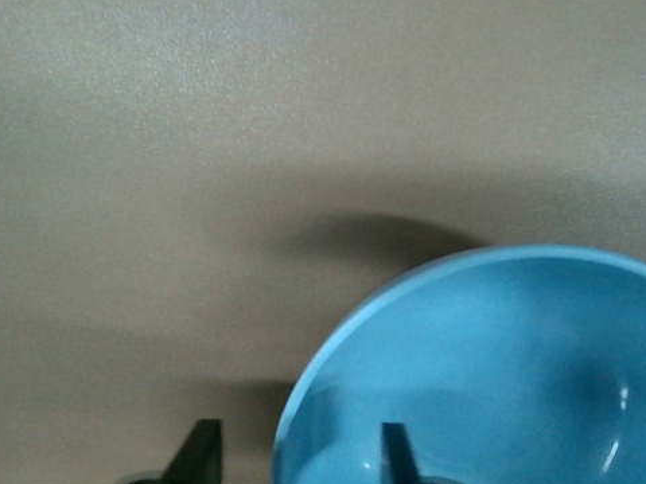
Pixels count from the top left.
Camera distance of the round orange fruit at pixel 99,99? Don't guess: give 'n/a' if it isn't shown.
n/a
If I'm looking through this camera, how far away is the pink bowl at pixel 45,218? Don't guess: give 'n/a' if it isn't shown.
n/a
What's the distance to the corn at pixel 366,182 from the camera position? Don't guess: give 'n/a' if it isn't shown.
n/a
